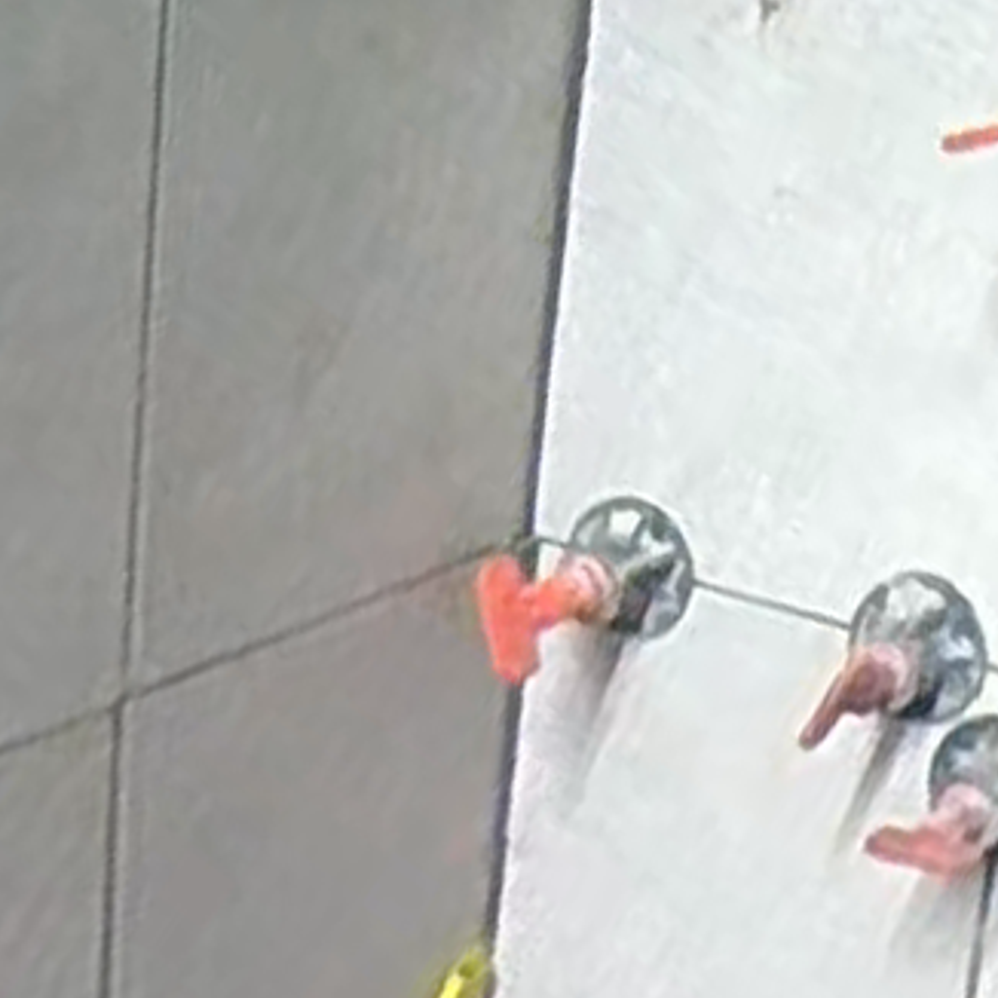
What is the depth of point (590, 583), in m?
0.45
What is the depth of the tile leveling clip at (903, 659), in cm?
43.9
